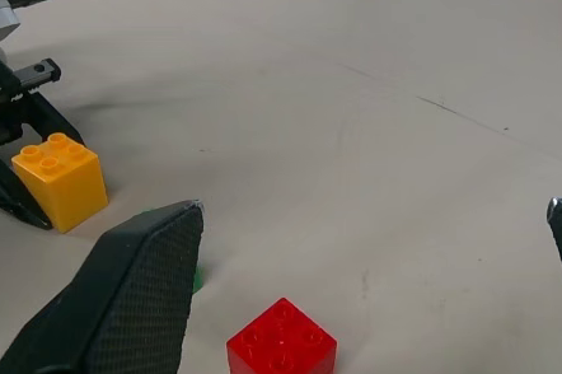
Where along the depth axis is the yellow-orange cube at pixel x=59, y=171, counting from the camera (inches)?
9.9 inches
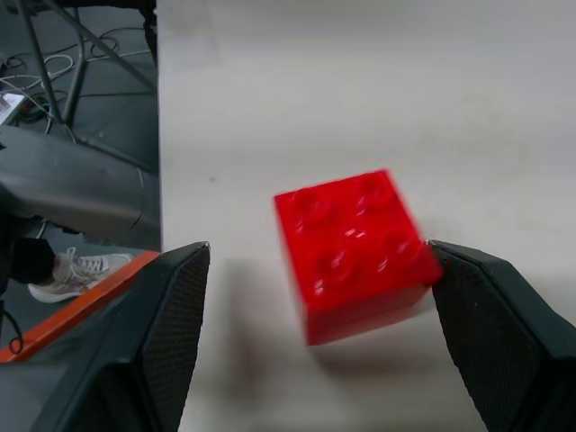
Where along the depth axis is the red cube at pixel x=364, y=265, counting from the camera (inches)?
3.2 inches
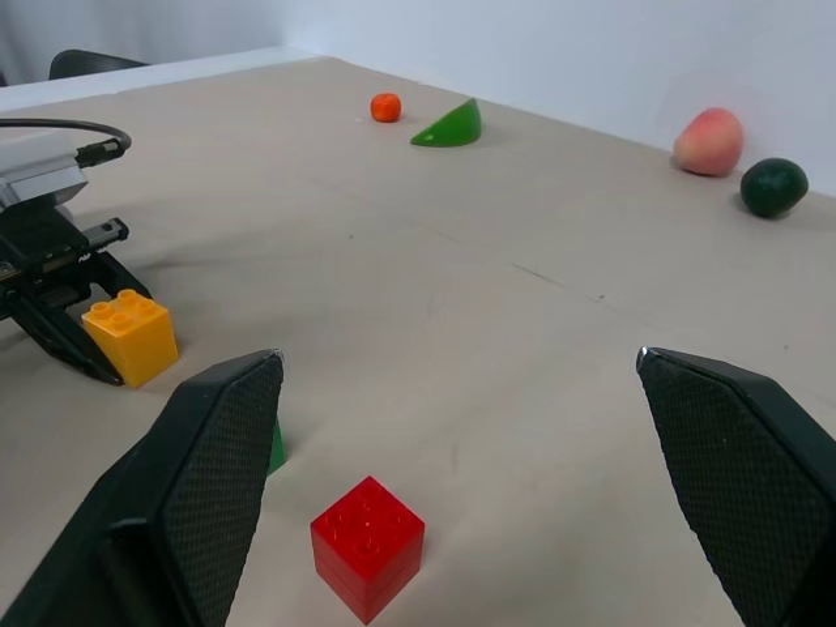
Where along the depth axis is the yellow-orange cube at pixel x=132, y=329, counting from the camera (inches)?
9.8 inches
